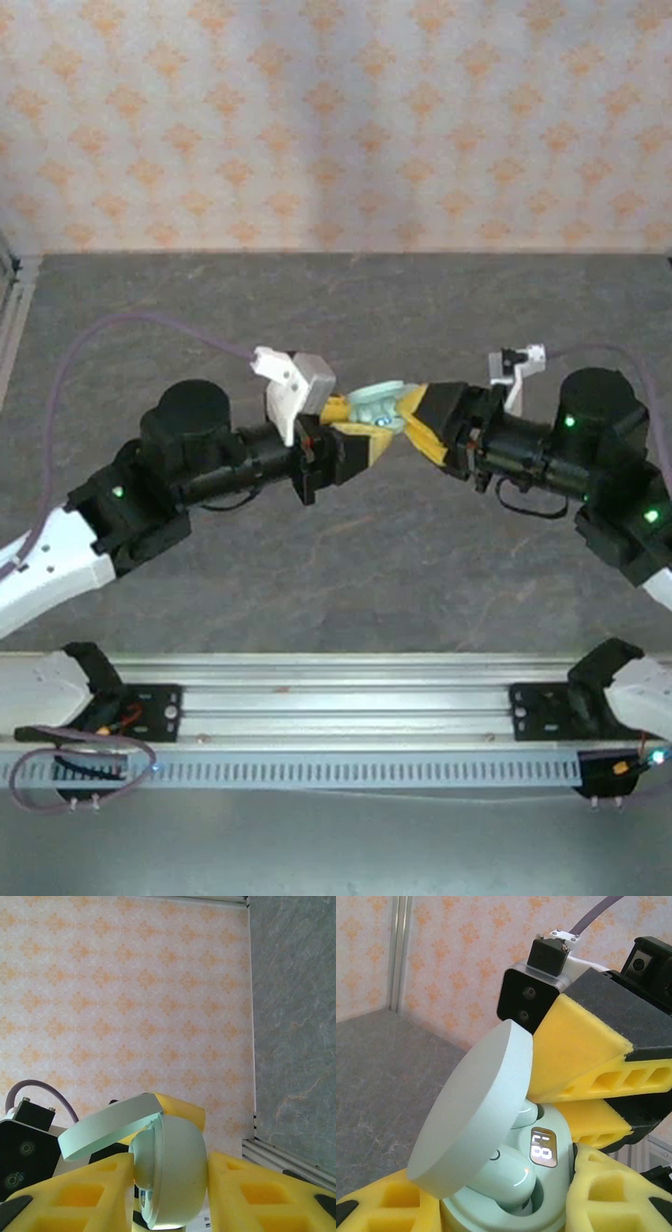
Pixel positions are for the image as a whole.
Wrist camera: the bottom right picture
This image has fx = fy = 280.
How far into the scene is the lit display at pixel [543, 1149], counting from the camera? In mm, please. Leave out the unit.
83
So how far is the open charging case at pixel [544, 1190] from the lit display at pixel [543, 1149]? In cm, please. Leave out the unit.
1.4
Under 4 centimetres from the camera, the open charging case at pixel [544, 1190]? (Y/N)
N
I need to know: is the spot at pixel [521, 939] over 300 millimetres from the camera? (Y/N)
Y
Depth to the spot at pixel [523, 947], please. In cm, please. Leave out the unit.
64.0
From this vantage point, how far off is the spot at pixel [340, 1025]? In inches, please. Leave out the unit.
26.9
